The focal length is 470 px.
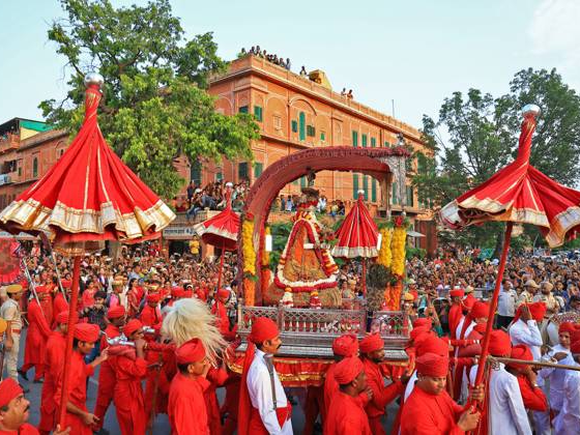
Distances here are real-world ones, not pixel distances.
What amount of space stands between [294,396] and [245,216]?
10.6 feet

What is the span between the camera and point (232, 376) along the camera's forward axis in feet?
19.4

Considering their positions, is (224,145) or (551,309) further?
(224,145)

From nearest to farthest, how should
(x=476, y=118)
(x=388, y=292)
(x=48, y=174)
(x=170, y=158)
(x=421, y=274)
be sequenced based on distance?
1. (x=48, y=174)
2. (x=388, y=292)
3. (x=421, y=274)
4. (x=170, y=158)
5. (x=476, y=118)

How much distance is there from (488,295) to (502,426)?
1150 cm

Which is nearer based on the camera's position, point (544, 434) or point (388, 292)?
point (544, 434)

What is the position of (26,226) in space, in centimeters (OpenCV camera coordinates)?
(-195, 6, 344)

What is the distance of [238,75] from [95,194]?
27.2 m

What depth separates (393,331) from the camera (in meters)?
6.34

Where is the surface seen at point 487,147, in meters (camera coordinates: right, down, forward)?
(10.90, -3.86, 26.36)

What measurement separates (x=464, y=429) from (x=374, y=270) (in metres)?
3.93

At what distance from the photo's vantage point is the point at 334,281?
953 cm

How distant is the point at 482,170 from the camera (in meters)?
27.0

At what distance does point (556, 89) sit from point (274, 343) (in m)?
27.4

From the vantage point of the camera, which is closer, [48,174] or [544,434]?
[48,174]

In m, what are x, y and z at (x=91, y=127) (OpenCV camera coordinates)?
(-1.65, -0.74, 3.89)

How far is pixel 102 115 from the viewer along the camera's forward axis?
2139cm

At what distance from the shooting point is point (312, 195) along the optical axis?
31.2ft

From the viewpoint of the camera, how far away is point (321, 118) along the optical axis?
113ft

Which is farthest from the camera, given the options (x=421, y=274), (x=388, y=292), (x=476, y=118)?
(x=476, y=118)

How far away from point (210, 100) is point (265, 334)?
19495 mm

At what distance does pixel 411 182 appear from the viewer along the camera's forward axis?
3007 cm

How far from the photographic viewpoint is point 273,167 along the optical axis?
802 centimetres
